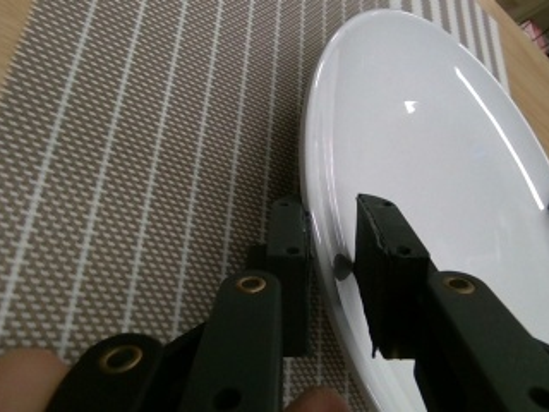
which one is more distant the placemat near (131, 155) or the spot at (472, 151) spot at (472, 151)
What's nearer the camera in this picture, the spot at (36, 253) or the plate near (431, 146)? spot at (36, 253)
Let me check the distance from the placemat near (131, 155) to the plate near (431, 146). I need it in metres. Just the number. 0.143
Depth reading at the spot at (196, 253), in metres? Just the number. 0.112
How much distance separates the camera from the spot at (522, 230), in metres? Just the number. 0.189
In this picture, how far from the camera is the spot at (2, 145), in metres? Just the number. 0.093
